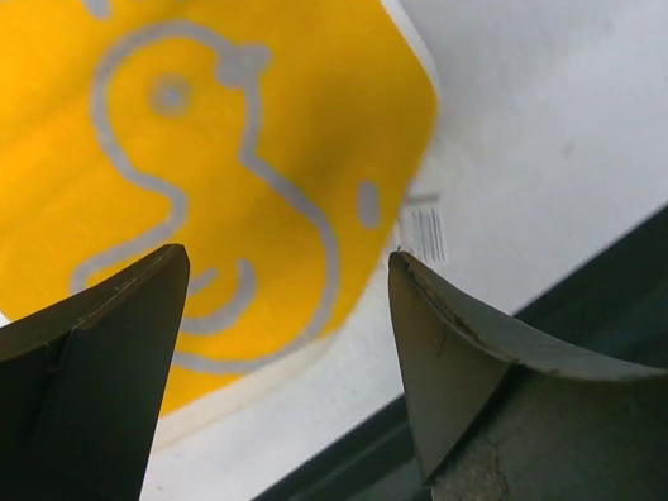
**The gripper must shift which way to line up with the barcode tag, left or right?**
right

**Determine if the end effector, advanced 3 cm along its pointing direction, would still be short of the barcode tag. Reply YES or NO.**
YES.

